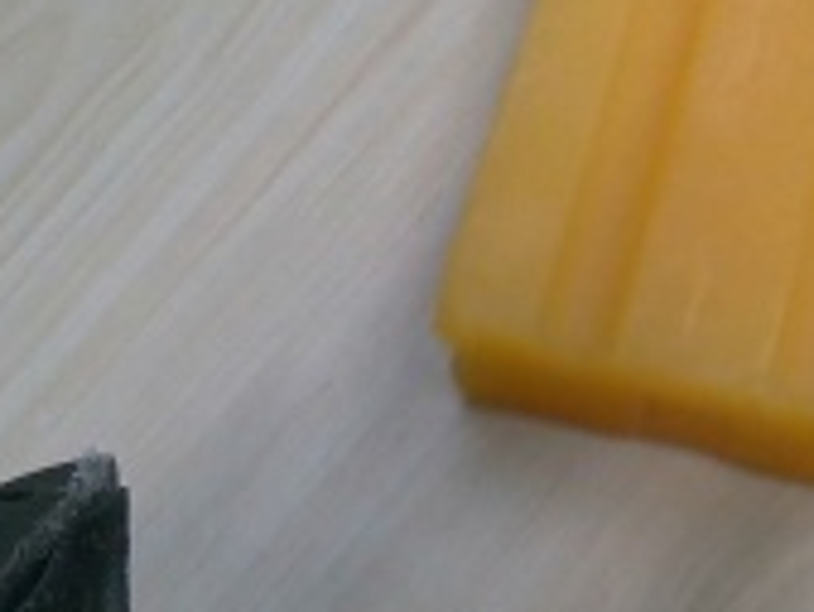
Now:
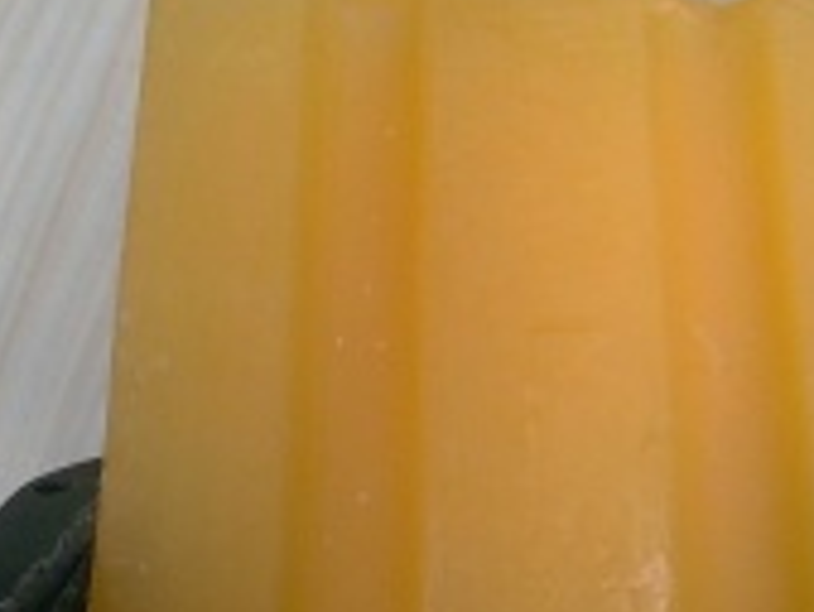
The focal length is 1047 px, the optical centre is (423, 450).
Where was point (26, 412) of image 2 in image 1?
out of view
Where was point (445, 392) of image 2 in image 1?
out of view
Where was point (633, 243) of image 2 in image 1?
out of view
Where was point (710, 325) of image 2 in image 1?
out of view
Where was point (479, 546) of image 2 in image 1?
out of view
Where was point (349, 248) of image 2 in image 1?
out of view
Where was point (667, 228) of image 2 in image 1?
out of view
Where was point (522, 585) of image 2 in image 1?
out of view
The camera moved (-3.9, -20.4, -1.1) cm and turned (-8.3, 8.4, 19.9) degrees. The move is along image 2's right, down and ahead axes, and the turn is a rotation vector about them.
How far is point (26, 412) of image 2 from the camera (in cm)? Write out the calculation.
In image 1: out of view, so can't triangulate
Depth ≈ 20.9 cm
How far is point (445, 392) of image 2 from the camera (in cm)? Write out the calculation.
In image 1: out of view, so can't triangulate
Depth ≈ 7.7 cm
